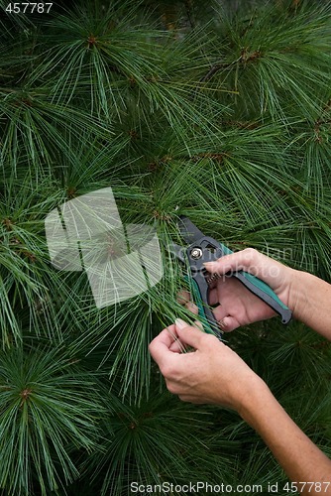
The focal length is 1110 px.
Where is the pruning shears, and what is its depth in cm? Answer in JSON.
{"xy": [204, 278], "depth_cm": 150.5}
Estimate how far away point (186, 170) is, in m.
1.58
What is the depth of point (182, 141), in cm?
163.1
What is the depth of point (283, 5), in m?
1.86
